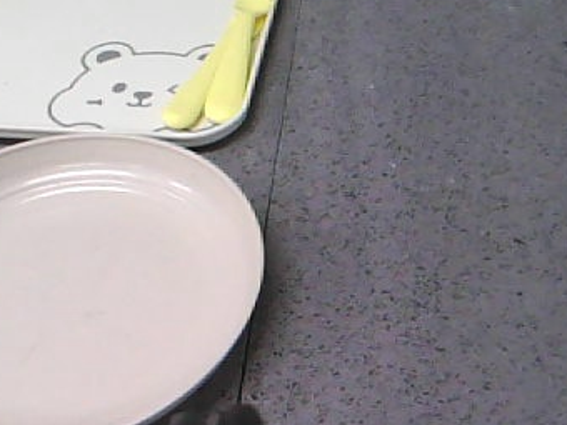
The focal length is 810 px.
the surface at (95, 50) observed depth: 54.7cm.
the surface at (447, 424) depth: 32.5cm.
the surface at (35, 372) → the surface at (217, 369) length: 8.1cm.
